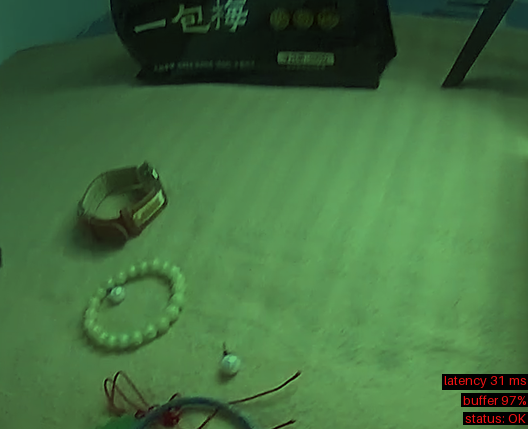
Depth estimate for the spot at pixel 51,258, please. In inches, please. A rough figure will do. around 12 in
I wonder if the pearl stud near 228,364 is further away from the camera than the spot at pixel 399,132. no
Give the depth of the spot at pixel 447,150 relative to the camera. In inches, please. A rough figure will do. around 12 in
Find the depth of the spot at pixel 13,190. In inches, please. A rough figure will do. around 16 in
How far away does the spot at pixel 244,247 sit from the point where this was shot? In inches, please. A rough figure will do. around 11 in
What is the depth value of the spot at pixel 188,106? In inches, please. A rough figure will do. around 16 in
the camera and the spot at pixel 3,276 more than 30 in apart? no
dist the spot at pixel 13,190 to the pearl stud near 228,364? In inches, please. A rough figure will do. around 11 in
